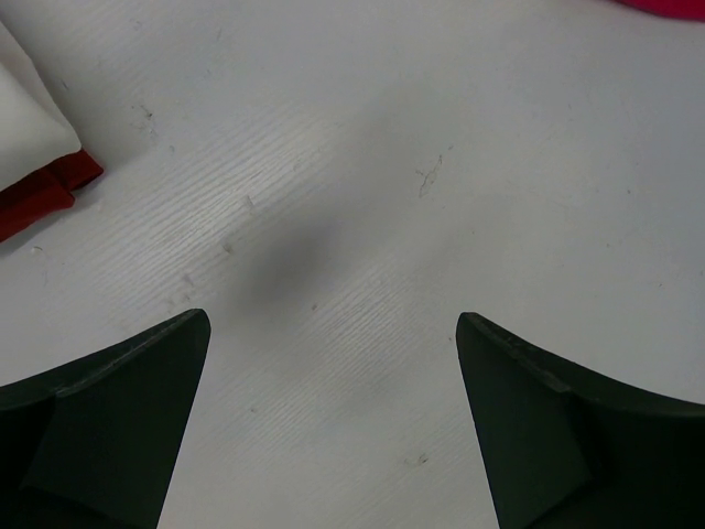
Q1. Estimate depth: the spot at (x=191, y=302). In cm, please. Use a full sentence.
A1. The estimated depth of the spot at (x=191, y=302) from the camera is 25.5 cm.

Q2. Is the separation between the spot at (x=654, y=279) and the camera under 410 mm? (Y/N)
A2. Y

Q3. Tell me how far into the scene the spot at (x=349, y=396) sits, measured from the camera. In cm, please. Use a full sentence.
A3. In this image, the depth of the spot at (x=349, y=396) is roughly 27.8 cm.

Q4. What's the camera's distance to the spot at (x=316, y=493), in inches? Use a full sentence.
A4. The camera is separated from the spot at (x=316, y=493) by 11.1 in.

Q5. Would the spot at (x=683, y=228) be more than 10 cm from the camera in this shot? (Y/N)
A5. Y

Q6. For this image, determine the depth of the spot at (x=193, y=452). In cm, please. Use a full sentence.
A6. The distance between the lens and the spot at (x=193, y=452) is 26.6 cm.

